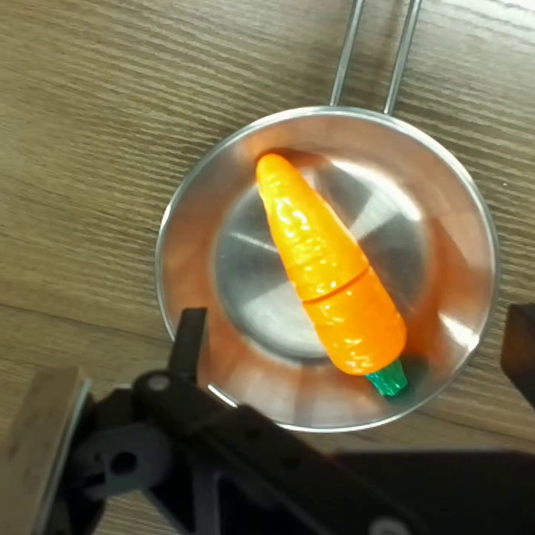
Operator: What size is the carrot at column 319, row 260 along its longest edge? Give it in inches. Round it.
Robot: 5 inches
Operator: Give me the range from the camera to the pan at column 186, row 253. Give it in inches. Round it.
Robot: 9 inches
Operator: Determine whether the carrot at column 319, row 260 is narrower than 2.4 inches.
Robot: Yep
